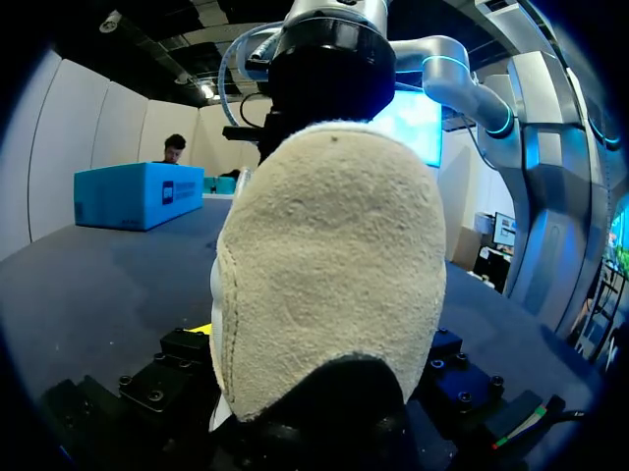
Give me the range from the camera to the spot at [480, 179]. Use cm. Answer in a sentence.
Looking through the camera, the spot at [480, 179] is about 213.8 cm away.
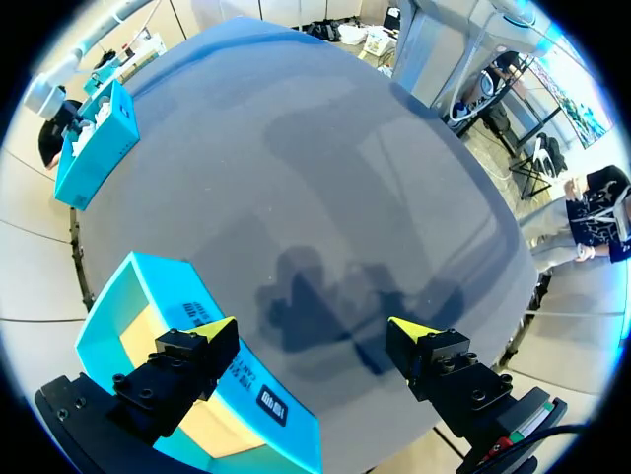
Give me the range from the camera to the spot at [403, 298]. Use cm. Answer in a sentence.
Looking through the camera, the spot at [403, 298] is about 31.7 cm away.
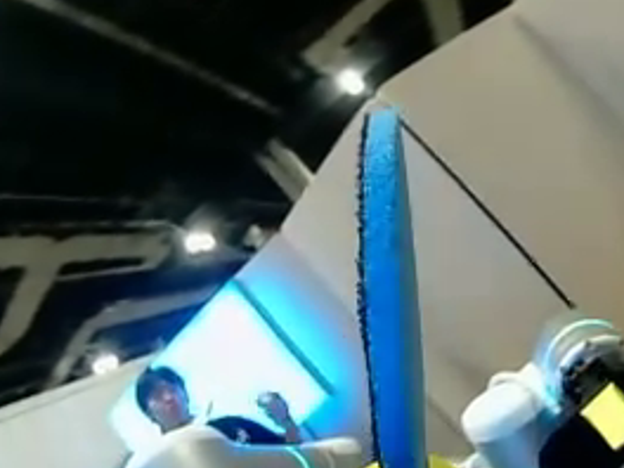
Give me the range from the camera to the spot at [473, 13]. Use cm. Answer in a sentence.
Looking through the camera, the spot at [473, 13] is about 501.2 cm away.
